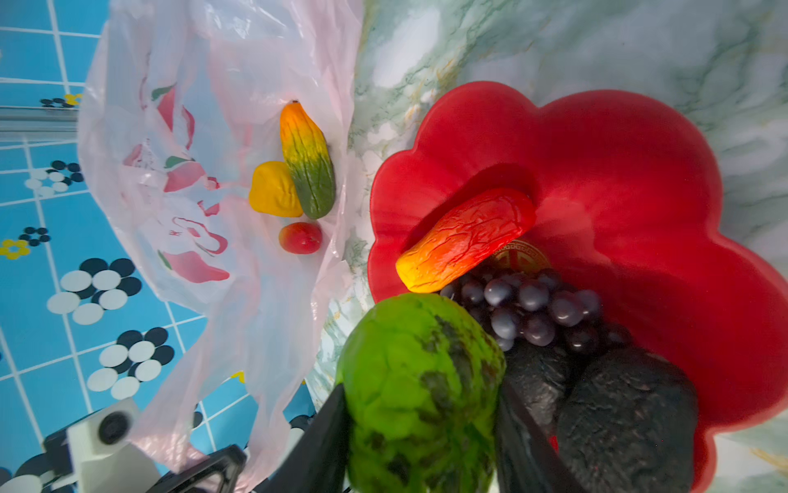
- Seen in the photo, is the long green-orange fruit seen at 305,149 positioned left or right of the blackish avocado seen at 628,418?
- left
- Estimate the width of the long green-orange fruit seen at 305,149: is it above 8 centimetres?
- no
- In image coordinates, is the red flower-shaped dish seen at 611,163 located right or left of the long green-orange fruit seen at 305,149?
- right
